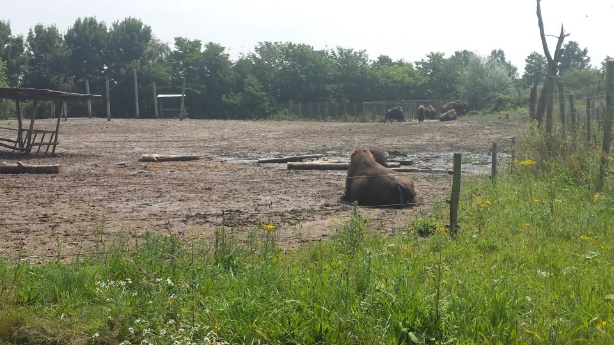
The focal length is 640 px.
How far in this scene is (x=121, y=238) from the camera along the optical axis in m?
6.05

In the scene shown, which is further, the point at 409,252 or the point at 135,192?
the point at 135,192

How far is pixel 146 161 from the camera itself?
17.5 m

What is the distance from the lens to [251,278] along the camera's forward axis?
503 cm

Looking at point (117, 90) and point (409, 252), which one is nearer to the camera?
point (409, 252)

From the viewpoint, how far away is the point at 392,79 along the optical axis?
209 feet

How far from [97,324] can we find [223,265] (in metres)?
1.27

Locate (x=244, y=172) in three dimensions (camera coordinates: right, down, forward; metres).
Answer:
(-1.47, 0.01, 15.09)

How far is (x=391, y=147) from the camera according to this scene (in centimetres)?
2200

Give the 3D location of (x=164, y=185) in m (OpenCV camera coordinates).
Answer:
(-2.85, 0.26, 12.82)

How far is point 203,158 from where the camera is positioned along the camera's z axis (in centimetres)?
1859

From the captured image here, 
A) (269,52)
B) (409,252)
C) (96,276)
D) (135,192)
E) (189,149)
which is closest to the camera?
(96,276)

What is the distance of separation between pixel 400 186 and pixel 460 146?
12.9 m

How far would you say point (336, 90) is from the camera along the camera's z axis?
6125cm

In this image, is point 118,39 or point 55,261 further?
point 118,39

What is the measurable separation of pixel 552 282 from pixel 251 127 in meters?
29.9

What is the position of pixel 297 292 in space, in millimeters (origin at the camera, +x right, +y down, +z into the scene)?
(-70, 909, 4816)

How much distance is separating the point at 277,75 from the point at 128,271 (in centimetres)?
5884

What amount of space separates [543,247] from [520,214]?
1680 mm

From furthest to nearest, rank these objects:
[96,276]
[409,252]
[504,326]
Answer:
[409,252] > [96,276] > [504,326]

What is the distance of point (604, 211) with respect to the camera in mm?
7953

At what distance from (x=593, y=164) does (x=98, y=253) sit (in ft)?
24.8

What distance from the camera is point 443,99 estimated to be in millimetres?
62531
